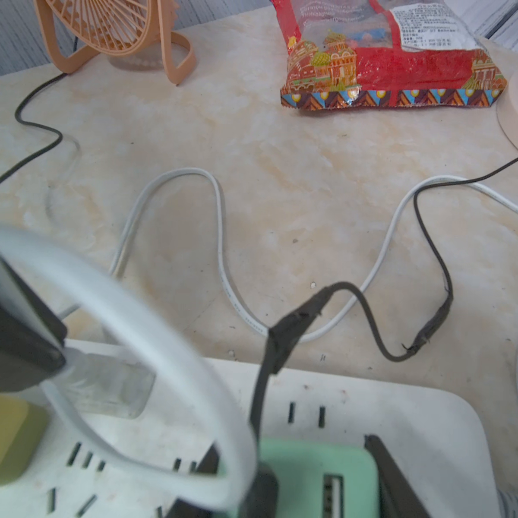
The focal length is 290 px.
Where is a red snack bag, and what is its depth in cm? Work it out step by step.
Pixel: (372, 52)
Edge pixels: (289, 55), (487, 55)
Span in the image = 487 - 289 = 198 px
True span: about 18.0 cm
Depth = focal length * true span / span in the image = 290 * 18.0 / 198 = 26.4 cm
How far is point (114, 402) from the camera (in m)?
0.115
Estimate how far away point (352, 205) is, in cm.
21.4
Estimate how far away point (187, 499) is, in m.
0.066
